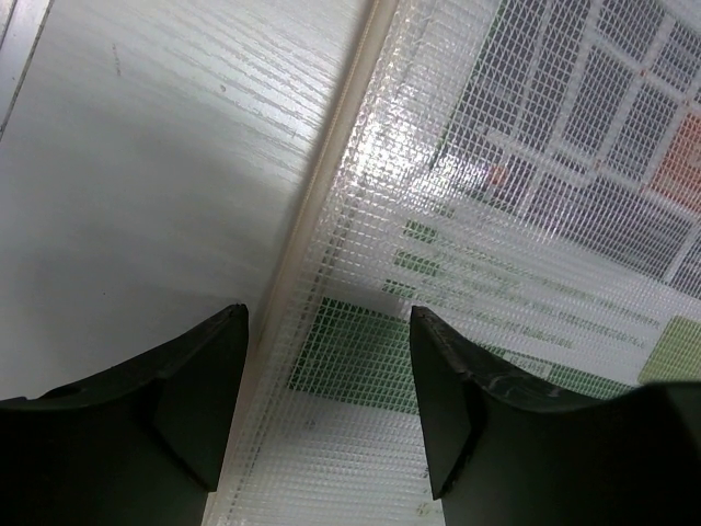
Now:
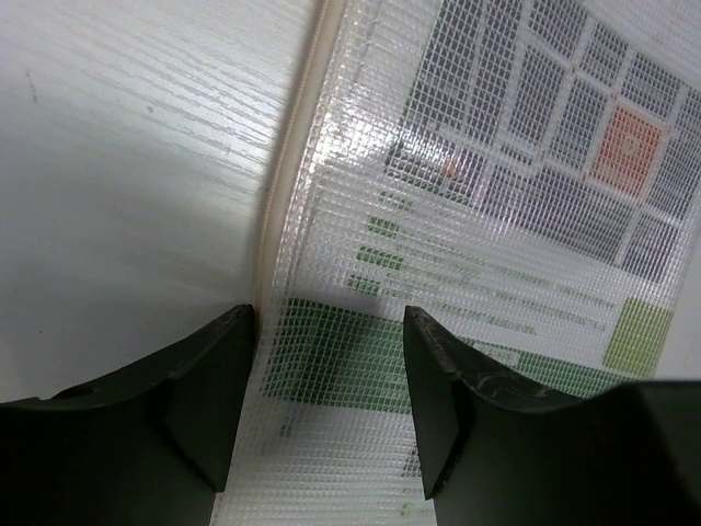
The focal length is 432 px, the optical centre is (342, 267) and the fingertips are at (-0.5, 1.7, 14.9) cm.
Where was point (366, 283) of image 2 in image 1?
[401, 288]
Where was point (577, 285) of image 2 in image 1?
[620, 300]
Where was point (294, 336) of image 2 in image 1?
[321, 335]
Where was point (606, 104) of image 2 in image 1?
[675, 111]
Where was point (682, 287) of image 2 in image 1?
out of view
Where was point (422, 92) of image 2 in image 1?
[471, 94]
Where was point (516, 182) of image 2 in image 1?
[566, 191]
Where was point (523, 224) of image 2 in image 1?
[568, 235]
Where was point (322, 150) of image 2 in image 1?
[364, 151]
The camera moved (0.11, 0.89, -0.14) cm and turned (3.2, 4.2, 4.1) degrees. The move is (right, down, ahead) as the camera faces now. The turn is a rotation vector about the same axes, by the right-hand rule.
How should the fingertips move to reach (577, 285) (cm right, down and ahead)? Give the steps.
Same point in image 1: (620, 300)
Lens distortion: small
Corrected for the turn = (620, 300) rotated by (-3.2, -4.2, -4.1) degrees = (581, 304)
Disparity in y = 304 - 285 = 19 px
Pixels from centre = 304 - 267 = 37 px
Depth = (focal length * move down - pixels from centre * move ahead) / disparity = (432 * 0.89 - 37 * (-0.14)) / 19 = (384.48 - (-5.18)) / 19 = 389.66 / 19 = 20.5 cm
Right of the camera: about 11.3 cm
Down from the camera: about 0.9 cm
Offset = (right, down, depth) - fingertips = (11.3, 0.9, 20.5) - (-0.5, 1.7, 14.9) = (11.8, -0.8, 5.6) cm
Between the fingers? no
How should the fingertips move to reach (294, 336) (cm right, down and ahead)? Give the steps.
Same point in image 1: (321, 335)
Lens distortion: small
Corrected for the turn = (321, 335) rotated by (-3.2, -4.2, -4.1) degrees = (295, 363)
Disparity in y = 363 - 336 = 27 px
Pixels from centre = 363 - 267 = 96 px
Depth = (focal length * move down - pixels from centre * move ahead) / disparity = (432 * 0.89 - 96 * (-0.14)) / 27 = (384.48 - (-13.44)) / 27 = 397.92 / 27 = 14.7 cm
Right of the camera = (x - centre x) * depth / focal length = (294 - 342) * 14.7 / 432 = -1.6 cm
Down from the camera = (y - centre y) * depth / focal length = (336 - 267) * 14.7 / 432 = 2.3 cm
Offset = (right, down, depth) - fingertips = (-1.6, 2.3, 14.7) - (-0.5, 1.7, 14.9) = (-1.1, 0.6, -0.2) cm
Between the fingers? yes
